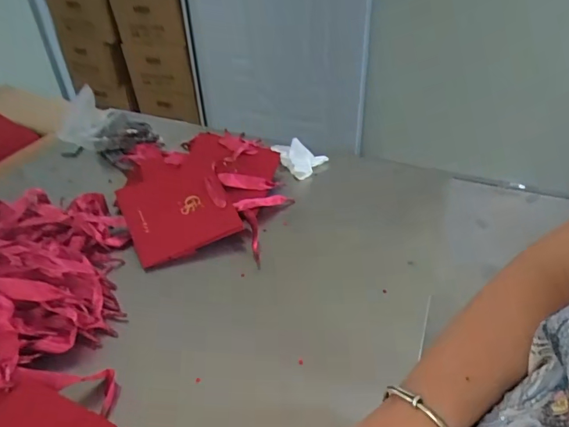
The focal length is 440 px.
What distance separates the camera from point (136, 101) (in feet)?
8.28

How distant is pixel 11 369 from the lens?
17.34 inches

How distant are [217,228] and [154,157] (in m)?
0.21

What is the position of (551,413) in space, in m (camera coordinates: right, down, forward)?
(0.152, 0.114, 0.242)

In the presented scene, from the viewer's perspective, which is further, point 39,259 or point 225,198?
point 225,198

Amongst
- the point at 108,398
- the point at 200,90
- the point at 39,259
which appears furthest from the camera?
the point at 200,90

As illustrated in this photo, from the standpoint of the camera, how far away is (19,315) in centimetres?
50.0

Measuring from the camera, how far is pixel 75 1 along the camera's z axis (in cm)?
223.8

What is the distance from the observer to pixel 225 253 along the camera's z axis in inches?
24.80

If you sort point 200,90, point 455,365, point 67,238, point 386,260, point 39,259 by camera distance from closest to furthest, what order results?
point 455,365, point 39,259, point 67,238, point 386,260, point 200,90

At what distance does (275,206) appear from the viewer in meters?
0.68

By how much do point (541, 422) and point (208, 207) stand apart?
1.602ft

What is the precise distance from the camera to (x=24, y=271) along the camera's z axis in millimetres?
497

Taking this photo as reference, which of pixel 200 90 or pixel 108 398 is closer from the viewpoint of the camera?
pixel 108 398

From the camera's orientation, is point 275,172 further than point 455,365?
Yes

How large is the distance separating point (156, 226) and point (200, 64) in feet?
5.22

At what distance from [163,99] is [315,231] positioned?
1958mm

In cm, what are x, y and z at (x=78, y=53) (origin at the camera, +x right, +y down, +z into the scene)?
(-111.9, -87.2, 251.2)

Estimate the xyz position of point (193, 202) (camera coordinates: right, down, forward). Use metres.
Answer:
(-0.129, -0.016, 0.644)

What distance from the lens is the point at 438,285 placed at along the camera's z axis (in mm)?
698

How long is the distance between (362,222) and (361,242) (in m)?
0.03

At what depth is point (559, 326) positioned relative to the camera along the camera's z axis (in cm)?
22.3

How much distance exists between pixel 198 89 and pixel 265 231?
1742mm
